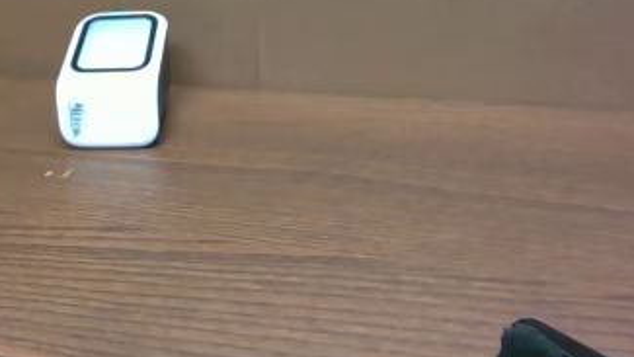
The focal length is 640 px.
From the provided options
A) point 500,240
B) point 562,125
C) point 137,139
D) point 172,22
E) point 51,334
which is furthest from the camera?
point 172,22

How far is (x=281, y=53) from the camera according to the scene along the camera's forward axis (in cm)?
62.9

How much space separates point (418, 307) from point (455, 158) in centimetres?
18.1

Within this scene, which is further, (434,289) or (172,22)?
(172,22)

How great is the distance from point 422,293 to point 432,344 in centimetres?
4.0

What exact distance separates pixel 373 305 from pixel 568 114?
320 mm

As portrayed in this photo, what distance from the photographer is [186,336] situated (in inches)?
13.86

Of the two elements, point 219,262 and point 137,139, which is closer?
point 219,262

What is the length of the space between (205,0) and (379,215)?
0.970ft

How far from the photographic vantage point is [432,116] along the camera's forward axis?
1.967ft

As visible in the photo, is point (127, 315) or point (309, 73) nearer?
point (127, 315)

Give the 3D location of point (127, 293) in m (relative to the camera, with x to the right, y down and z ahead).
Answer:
(-0.115, 0.070, 0.379)

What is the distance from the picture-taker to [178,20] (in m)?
0.628

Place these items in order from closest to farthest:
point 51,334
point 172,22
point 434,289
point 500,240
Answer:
point 51,334 → point 434,289 → point 500,240 → point 172,22

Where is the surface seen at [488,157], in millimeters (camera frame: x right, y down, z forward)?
(132, -19, 533)

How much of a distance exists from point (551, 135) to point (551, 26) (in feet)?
0.313

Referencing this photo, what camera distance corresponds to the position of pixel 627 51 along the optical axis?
58.0cm

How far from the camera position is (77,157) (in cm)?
52.2

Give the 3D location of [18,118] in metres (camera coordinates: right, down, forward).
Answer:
(-0.296, -0.058, 0.587)

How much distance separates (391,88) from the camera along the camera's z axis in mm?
630

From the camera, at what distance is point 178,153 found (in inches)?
20.84

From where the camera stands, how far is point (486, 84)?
2.015 feet

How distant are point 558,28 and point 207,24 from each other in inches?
12.55
